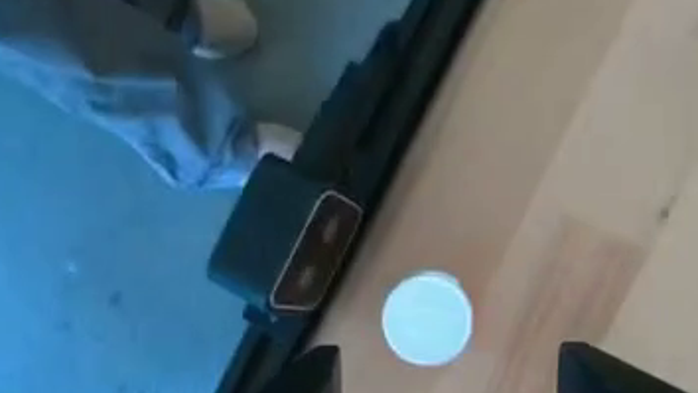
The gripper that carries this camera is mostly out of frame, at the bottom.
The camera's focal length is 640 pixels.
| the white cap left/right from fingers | left by 0.1 cm |
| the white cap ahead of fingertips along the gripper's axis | 7.6 cm |
